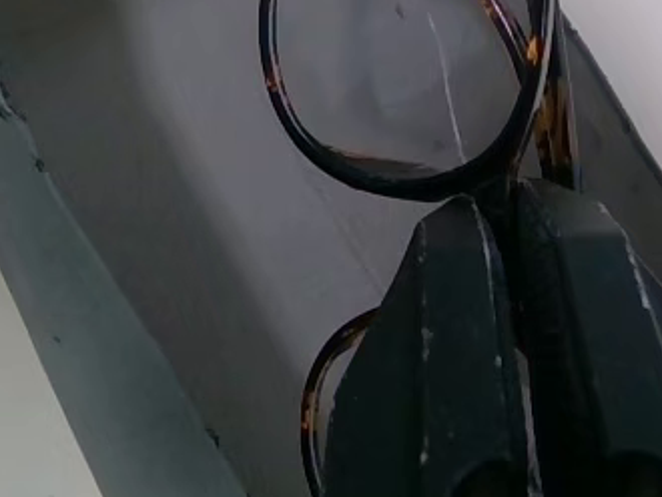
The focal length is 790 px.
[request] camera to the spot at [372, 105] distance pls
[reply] Roughly 14.8 cm from the viewpoint.
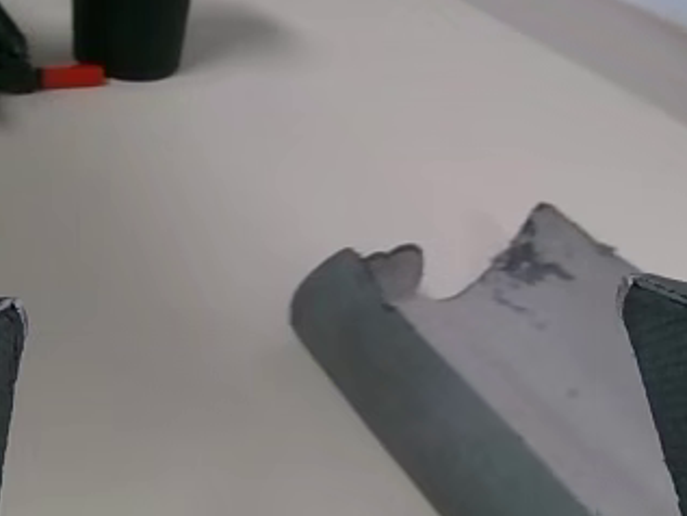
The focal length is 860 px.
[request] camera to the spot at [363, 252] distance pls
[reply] Roughly 35.6 cm from the viewpoint.
